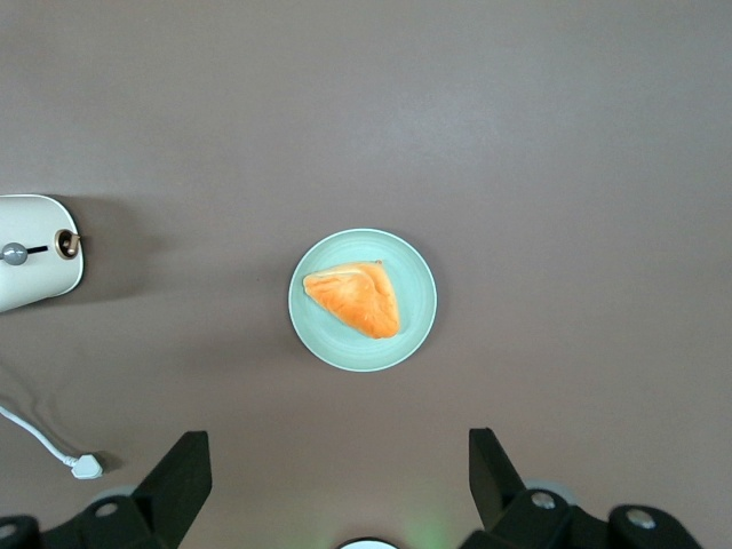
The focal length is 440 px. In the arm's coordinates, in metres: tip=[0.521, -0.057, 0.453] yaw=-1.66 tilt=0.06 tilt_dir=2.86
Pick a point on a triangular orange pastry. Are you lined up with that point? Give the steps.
Triangular orange pastry: pixel (351, 291)
Spot straight below the gripper: (369, 251)
Gap right in the image ≈ -0.024 m
Gap up in the image ≈ -0.045 m
Image right, in the arm's axes = (cos(yaw), sin(yaw)) = (cos(-1.66), sin(-1.66)) = (-0.089, -0.996)
Image up, in the arm's axes = (-sin(yaw), cos(yaw)) = (0.996, -0.089)
Move = gap right · image right + gap up · image up = -0.024 · (-0.089, -0.996) + (-0.045) · (0.996, -0.089) = (-0.043, 0.028) m
Goal = tip + move = (0.521, -0.057) + (-0.043, 0.028) = (0.478, -0.029) m
Length of the move = √((-0.043)² + 0.028²) = 0.051 m
Lined up (within 0.02 m)? 0.051 ≥ 0.02, so no
